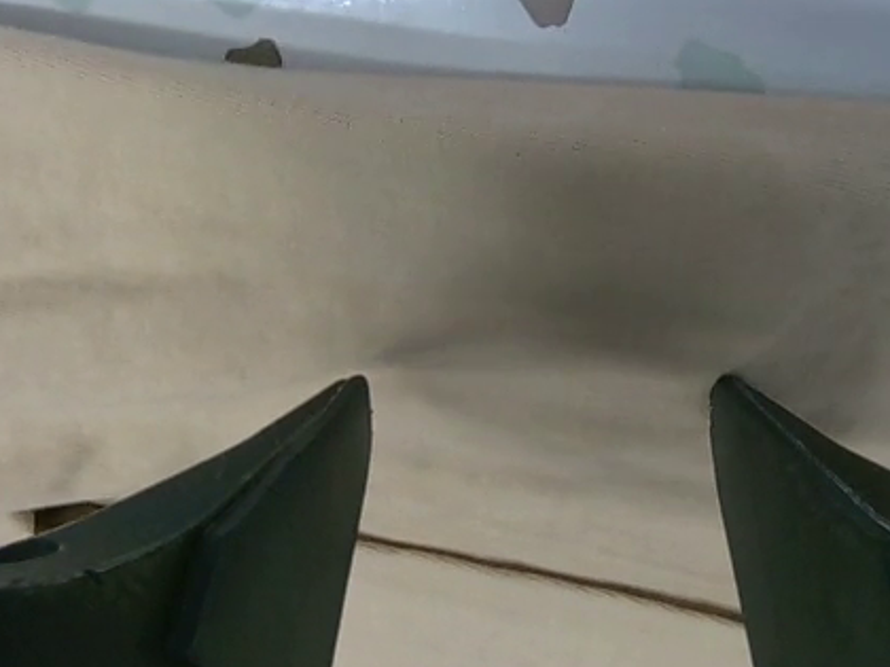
left or right from the gripper to the tan cloth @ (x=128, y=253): left
tool tip to the tan cloth along axis: 1.9 centimeters
